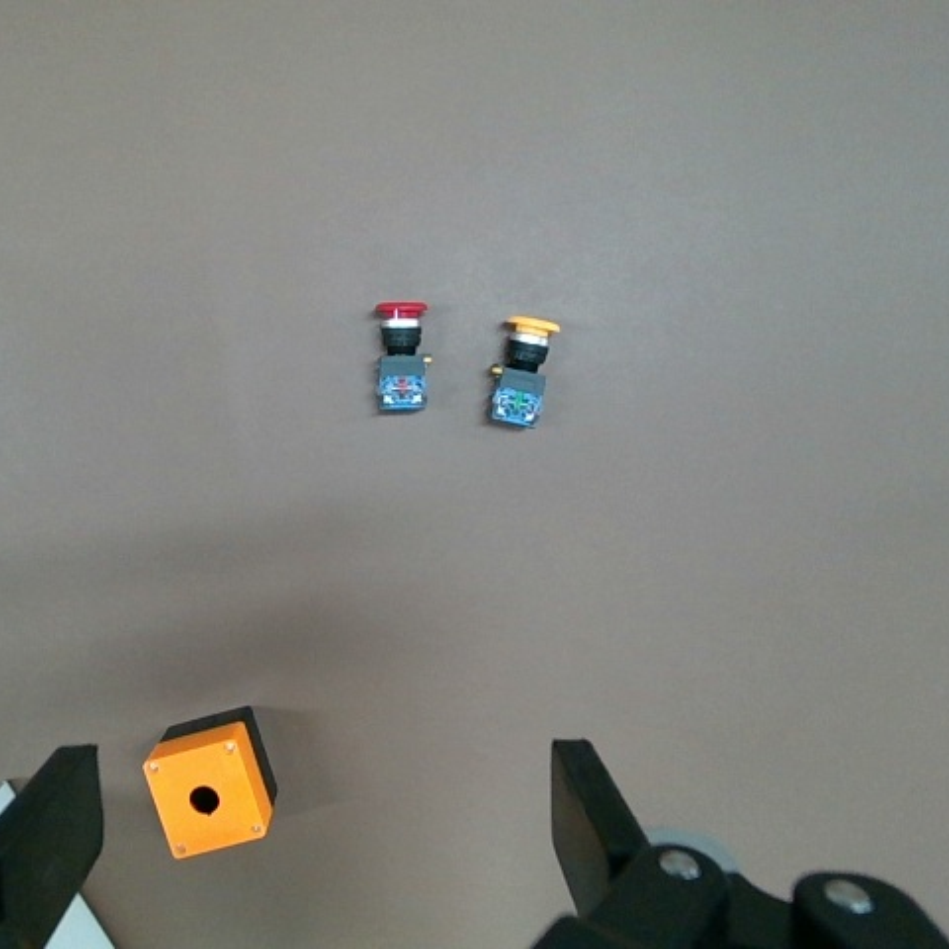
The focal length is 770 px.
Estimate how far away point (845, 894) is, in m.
0.095
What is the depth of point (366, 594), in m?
0.594
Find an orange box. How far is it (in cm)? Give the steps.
Pixel: (210, 781)
Endpoints: (193, 722), (230, 845)
Span in the image = √((230 − 193)² + (845 − 722)²) = 128 px
Actual span ≈ 9.4 cm
Depth = focal length × actual span ÷ span in the image = 770 × 9.4 ÷ 128 = 56.5 cm
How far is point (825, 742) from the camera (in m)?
0.596
